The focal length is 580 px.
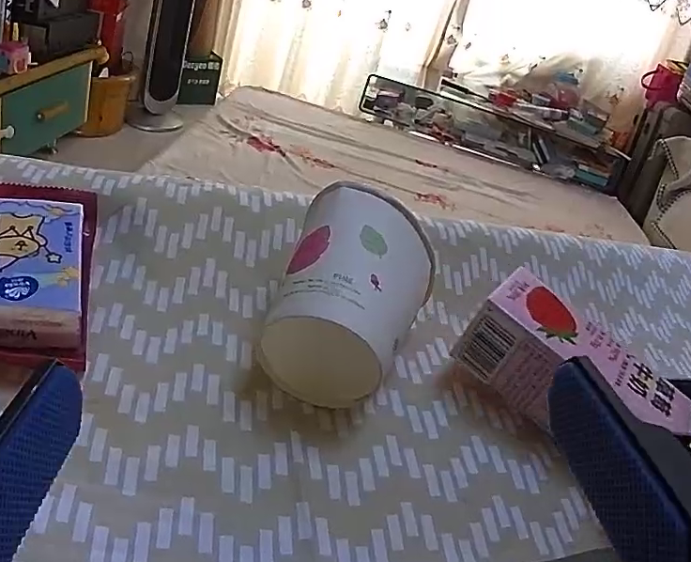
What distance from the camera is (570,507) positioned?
0.753 feet

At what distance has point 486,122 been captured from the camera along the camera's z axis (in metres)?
2.471

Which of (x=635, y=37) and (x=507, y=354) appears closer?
(x=507, y=354)

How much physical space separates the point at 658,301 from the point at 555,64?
2542 millimetres

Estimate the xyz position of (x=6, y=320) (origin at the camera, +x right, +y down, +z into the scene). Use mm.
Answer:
(-131, 19, 198)

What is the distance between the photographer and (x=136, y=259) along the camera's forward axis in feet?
0.933

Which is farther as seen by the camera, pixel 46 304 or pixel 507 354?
pixel 507 354

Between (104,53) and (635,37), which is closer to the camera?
(104,53)

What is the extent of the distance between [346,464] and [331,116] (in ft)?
7.493

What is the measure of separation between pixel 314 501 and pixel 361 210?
12.9cm

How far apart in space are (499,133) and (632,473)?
8.396 ft

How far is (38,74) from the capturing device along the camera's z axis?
58.04 inches

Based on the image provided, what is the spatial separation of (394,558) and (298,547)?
35 millimetres

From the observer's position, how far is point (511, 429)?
0.264m

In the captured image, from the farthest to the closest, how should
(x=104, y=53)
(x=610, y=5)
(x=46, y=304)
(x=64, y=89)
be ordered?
(x=610, y=5) → (x=104, y=53) → (x=64, y=89) → (x=46, y=304)

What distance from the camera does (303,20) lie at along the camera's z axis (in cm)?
256.1

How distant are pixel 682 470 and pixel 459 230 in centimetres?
30.2

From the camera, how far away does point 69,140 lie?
1.917m

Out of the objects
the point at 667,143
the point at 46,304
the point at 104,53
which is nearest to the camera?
the point at 46,304

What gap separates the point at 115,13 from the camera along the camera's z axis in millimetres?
1847

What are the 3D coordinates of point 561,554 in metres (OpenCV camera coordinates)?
(0.089, 0.114, 0.208)

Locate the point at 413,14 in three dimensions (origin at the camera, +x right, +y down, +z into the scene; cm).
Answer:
(33.7, -124.5, 251.4)

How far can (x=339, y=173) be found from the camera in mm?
1834
